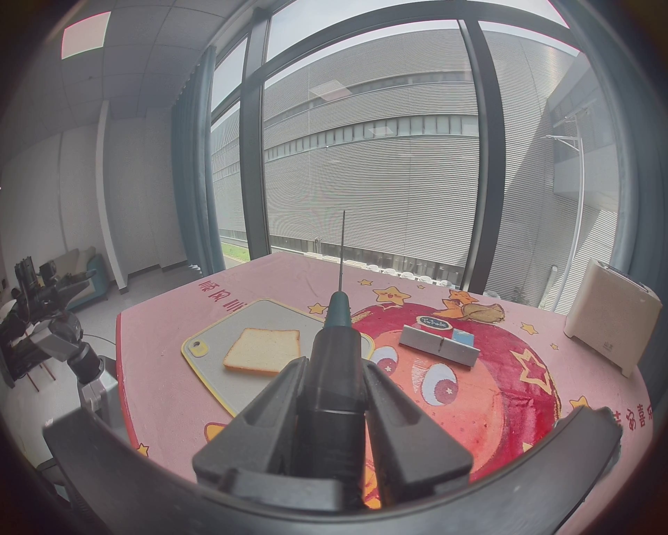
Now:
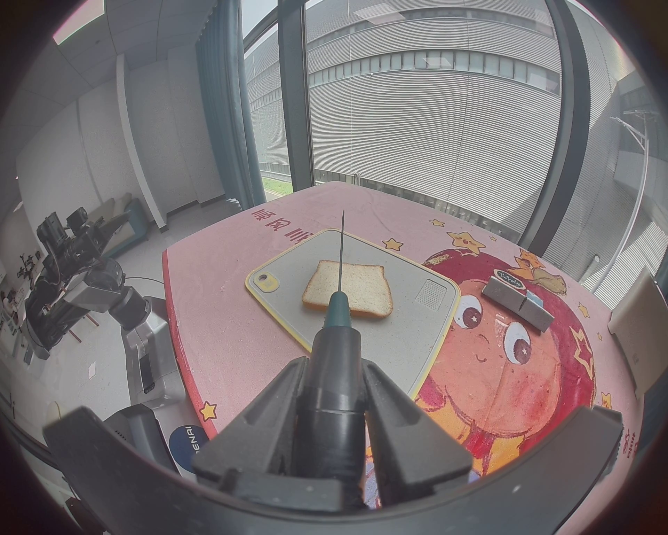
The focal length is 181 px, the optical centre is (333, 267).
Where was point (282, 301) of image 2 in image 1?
[209, 364]
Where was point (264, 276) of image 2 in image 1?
[197, 343]
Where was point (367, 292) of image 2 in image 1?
[279, 354]
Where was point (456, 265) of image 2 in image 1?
[376, 320]
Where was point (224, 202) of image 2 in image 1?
[186, 268]
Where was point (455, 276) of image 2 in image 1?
[373, 330]
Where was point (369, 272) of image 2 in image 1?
[284, 337]
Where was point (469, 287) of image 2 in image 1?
[387, 339]
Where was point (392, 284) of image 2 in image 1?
[307, 345]
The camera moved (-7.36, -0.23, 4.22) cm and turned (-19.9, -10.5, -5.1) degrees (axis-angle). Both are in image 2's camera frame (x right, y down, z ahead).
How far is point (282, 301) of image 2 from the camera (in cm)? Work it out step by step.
Match in image 1: (209, 364)
Lens distortion: too large to triangulate
Depth by eye ≈ 21.8 cm
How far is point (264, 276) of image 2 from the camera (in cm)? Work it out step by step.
Match in image 1: (197, 343)
Lens distortion: too large to triangulate
Depth by eye ≈ 25.3 cm
